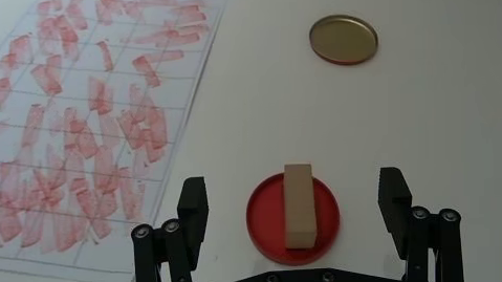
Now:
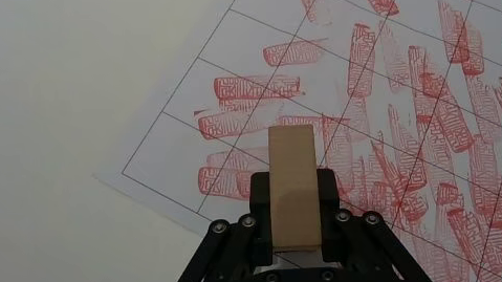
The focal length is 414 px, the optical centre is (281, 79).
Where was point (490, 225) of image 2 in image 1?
[104, 193]
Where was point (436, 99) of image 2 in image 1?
[78, 133]
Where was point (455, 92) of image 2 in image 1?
[91, 126]
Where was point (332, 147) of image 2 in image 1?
[6, 178]
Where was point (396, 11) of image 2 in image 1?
[60, 90]
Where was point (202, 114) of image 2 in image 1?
out of view
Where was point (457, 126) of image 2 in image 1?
[89, 144]
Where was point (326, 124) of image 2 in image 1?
[3, 167]
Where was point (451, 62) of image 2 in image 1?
[91, 110]
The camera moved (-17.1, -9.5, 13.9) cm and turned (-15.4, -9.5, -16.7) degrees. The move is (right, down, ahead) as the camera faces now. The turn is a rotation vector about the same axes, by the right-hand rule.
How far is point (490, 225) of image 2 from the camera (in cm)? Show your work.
Match in image 1: (104, 193)
Lens distortion: small
With the camera's turn undone = (104, 193) rotated by (15.4, 9.5, 16.7) degrees = (175, 36)
Shift in x = 175 − 490 = -315 px
Pixels from centre = 175 − 281 = -106 px
Depth = (focal length × move right − pixels from centre × move ahead) ÷ shift = (414 × (-17.1) − (-106) × 13.9) ÷ (-315) = (-7079.4 − (-1473.4)) ÷ (-315) = -5606 ÷ (-315) = 17.8 cm
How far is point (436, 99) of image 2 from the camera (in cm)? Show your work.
Match in image 1: (78, 133)
Lens distortion: small
With the camera's turn undone = (78, 133) rotated by (15.4, 9.5, 16.7) degrees = (163, -26)
Shift in x = 163 − 436 = -273 px
Pixels from centre = 163 − 281 = -118 px
Depth = (focal length × move right − pixels from centre × move ahead) ÷ shift = (414 × (-17.1) − (-118) × 13.9) ÷ (-273) = (-7079.4 − (-1640.2)) ÷ (-273) = -5439.2 ÷ (-273) = 19.9 cm
